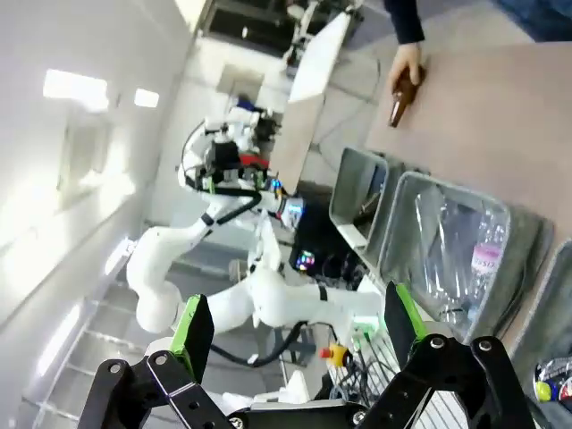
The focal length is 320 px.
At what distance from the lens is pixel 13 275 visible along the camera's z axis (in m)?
1.81

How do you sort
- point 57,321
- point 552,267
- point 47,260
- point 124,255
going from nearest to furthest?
point 552,267, point 47,260, point 57,321, point 124,255

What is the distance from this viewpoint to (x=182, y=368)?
0.09m

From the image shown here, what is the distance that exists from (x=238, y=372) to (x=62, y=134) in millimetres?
3261

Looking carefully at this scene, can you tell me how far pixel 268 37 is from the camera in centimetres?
510.6

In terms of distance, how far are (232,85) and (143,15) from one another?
2601 millimetres

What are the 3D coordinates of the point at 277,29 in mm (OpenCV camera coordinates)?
(-154, -3373, 5072)

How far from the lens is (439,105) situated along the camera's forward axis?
2.226 ft

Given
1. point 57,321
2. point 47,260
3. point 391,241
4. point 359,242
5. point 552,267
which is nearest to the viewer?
point 552,267

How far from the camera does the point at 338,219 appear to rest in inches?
36.80

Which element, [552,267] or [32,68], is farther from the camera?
[32,68]

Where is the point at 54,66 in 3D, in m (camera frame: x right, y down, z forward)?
(-1.707, -1.138, 1.765)

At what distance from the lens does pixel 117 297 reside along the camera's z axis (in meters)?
4.01

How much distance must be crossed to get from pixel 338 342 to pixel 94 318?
3563 millimetres

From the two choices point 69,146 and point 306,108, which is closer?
point 306,108

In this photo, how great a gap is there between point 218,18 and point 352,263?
488.1 centimetres

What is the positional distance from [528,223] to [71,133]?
307.4 centimetres

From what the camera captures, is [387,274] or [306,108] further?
[306,108]

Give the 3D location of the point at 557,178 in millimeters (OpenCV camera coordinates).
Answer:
(390, -62, 350)

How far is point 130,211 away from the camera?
15.718ft

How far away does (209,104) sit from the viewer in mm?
5484

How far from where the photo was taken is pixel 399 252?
623 mm

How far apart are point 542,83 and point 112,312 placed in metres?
4.49
